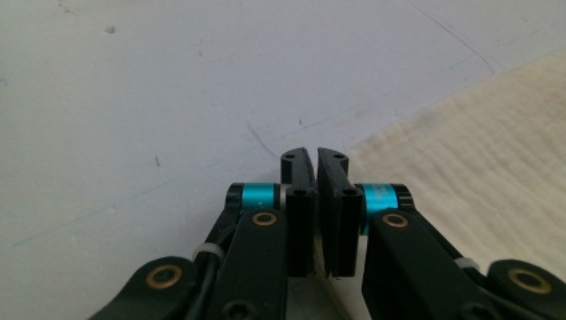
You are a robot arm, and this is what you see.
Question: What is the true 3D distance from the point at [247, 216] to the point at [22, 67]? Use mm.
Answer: 162 millimetres.

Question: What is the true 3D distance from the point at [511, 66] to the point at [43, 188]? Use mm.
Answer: 245 millimetres.

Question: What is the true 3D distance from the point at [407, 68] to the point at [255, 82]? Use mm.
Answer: 86 millimetres.

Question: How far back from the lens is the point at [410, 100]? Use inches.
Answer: 5.9 inches.

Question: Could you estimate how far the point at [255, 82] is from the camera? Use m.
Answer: 0.152 metres.

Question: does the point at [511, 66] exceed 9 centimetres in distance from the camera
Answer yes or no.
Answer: Yes.

